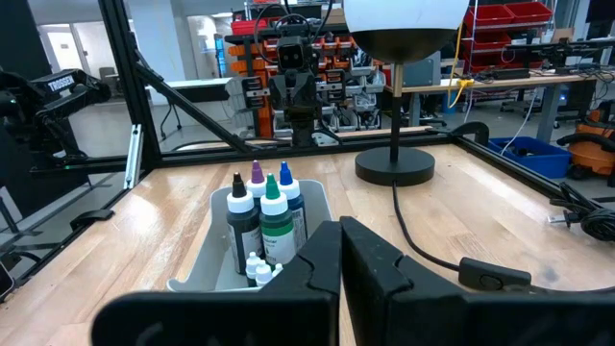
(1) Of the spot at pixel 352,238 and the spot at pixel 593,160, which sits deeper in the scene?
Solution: The spot at pixel 593,160
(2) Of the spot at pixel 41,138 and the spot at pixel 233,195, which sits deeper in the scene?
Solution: The spot at pixel 41,138
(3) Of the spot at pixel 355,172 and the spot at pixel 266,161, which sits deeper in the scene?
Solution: The spot at pixel 266,161
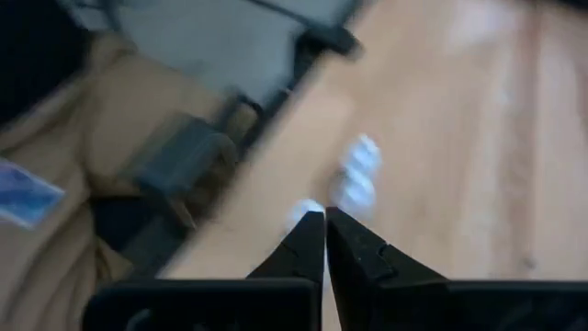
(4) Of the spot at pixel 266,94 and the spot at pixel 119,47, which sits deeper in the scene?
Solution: The spot at pixel 119,47
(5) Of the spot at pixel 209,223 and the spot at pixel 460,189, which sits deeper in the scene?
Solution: The spot at pixel 460,189
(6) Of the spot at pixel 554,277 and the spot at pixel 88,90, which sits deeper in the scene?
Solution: The spot at pixel 88,90
